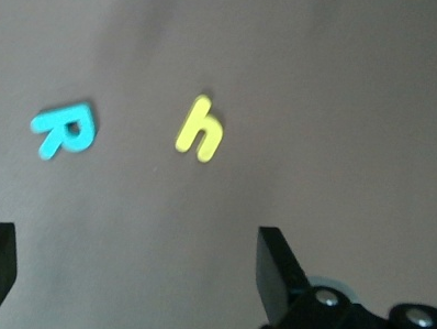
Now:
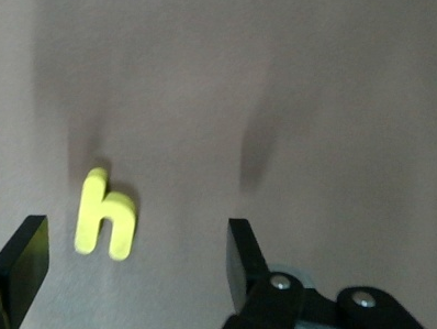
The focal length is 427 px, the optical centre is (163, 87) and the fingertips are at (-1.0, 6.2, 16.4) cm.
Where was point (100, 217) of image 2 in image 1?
[199, 128]
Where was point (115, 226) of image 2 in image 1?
[207, 137]
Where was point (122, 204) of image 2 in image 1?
[216, 123]
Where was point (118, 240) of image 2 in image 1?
[206, 147]
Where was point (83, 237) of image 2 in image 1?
[184, 139]
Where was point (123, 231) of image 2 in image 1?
[212, 142]
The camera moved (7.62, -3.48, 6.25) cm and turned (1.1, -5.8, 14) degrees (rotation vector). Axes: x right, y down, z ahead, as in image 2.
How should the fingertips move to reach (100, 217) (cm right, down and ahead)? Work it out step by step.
Match in image 1: (199, 128)
Lens distortion: small
Corrected for the turn = (199, 128) rotated by (-1.1, 5.8, -14) degrees = (253, 121)
Parallax in x = 253 - 100 = 153 px
Pixels from centre = 253 - 163 = 90 px
Depth = (focal length · move right - pixels from centre · move ahead) / parallax = (427 · 7.62 - 90 · 6.25) / 153 = (3253.74 - 562.5) / 153 = 2691.24 / 153 = 17.6 cm
Right of the camera = (x - centre x) · depth / focal length = (100 - 163) · 17.6 / 427 = -2.6 cm
Down from the camera = (y - centre y) · depth / focal length = (217 - 87) · 17.6 / 427 = 5.4 cm
From the fingertips = (right, down, depth) - fingertips = (-2.6, 5.4, 17.6) - (-1.0, 6.2, 16.4) = (-1.6, -0.8, 1.2) cm
If I closed now, would that point be between the fingertips? maybe
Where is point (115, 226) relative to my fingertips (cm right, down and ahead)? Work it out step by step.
Match in image 1: (207, 137)
Lens distortion: small
Corrected for the turn = (207, 137) rotated by (-1.1, 5.8, -14) degrees = (263, 128)
Parallax in x = 263 - 115 = 148 px
Pixels from centre = 263 - 163 = 100 px
Depth = (focal length · move right - pixels from centre · move ahead) / parallax = (427 · 7.62 - 100 · 6.25) / 148 = (3253.74 - 625) / 148 = 2628.74 / 148 = 17.8 cm
Right of the camera = (x - centre x) · depth / focal length = (115 - 163) · 17.8 / 427 = -2.0 cm
Down from the camera = (y - centre y) · depth / focal length = (226 - 87) · 17.8 / 427 = 5.8 cm
From the fingertips = (right, down, depth) - fingertips = (-2.0, 5.8, 17.8) - (-1.0, 6.2, 16.4) = (-1.0, -0.4, 1.4) cm
If I closed now, would that point be between the fingertips? maybe
